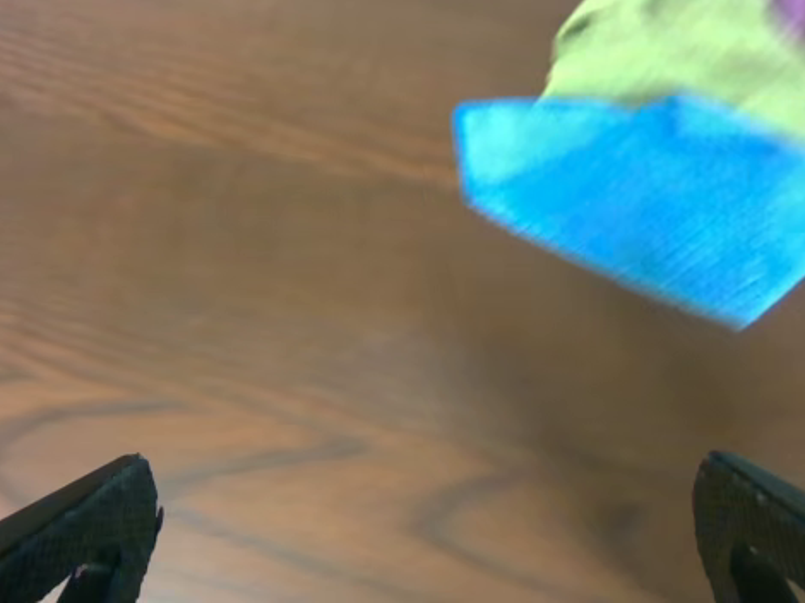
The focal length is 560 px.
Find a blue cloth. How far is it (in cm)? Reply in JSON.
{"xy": [673, 197], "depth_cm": 36.5}
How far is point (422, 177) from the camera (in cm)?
39.1
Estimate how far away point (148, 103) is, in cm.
40.3
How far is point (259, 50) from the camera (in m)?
0.43
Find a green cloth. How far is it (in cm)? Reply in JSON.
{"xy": [655, 40], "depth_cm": 38.4}
